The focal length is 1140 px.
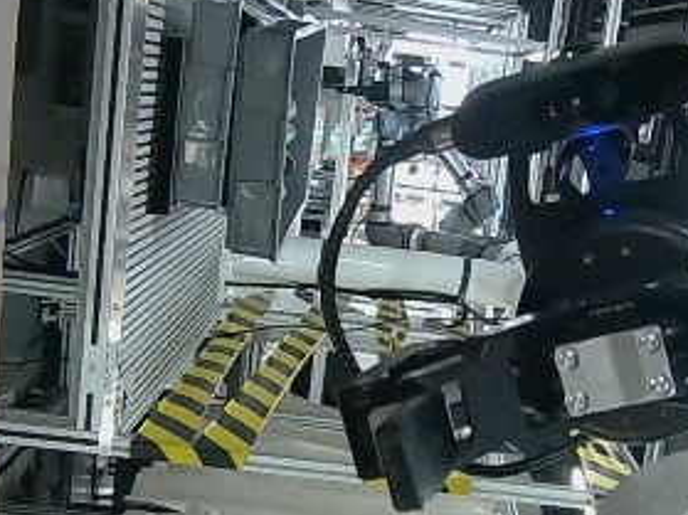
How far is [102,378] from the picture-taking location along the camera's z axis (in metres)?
1.904

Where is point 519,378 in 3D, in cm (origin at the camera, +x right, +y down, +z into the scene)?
(4.8, 3.3, 31.2)

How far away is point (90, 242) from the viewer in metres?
1.866

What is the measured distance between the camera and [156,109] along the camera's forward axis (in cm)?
202.8

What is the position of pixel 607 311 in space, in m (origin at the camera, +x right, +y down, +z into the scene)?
(0.074, 0.015, 0.314)

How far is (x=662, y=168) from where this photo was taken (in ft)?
1.162

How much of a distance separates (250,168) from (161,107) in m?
0.187

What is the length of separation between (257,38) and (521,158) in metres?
1.775

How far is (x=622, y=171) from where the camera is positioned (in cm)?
35.3

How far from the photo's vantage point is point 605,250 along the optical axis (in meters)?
0.337

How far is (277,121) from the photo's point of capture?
2105 millimetres

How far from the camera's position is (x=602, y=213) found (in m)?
0.355

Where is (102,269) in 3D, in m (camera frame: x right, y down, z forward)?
(-0.377, 0.022, 1.870)

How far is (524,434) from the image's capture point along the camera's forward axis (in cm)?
30.7

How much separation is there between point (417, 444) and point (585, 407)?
0.046m
